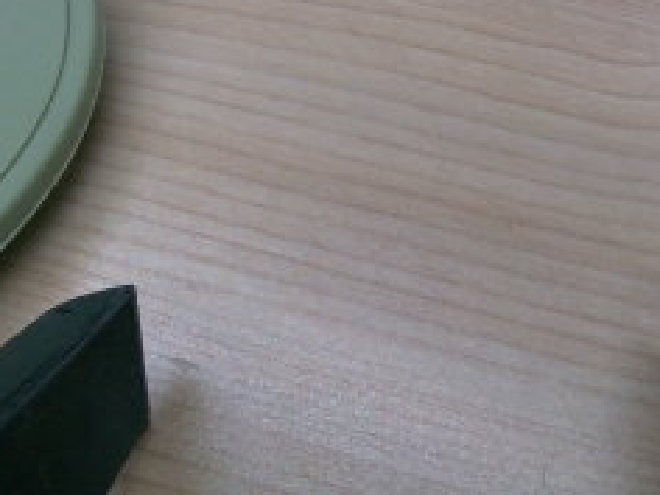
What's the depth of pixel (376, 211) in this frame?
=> 0.117 metres.
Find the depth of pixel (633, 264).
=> 0.107 metres.
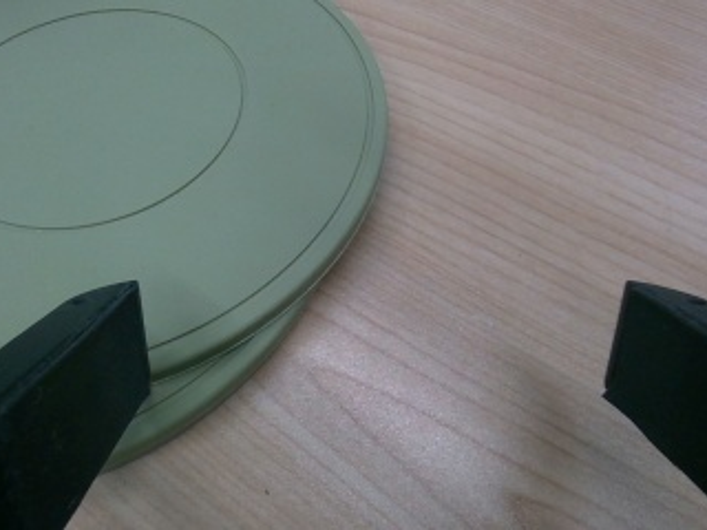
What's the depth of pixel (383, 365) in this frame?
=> 0.113 metres.
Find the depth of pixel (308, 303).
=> 0.120 metres.
